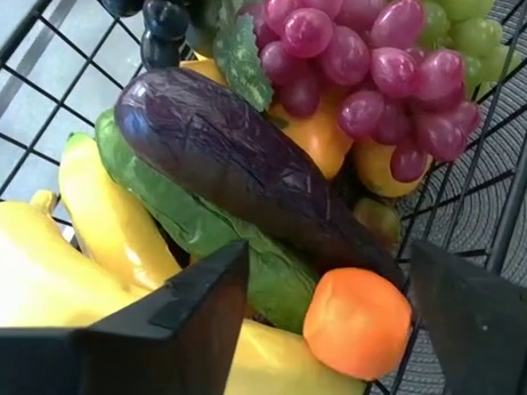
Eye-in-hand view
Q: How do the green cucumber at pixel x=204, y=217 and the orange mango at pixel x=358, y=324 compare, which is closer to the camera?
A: the orange mango
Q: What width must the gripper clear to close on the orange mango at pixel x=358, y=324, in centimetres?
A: 3.8 cm
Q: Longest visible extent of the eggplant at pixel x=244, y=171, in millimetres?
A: 131 mm
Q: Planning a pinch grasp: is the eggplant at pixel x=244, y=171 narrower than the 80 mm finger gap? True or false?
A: true
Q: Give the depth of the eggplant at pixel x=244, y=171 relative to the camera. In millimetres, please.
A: 135 mm
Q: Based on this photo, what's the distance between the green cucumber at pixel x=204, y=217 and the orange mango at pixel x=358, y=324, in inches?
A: 3.0 in
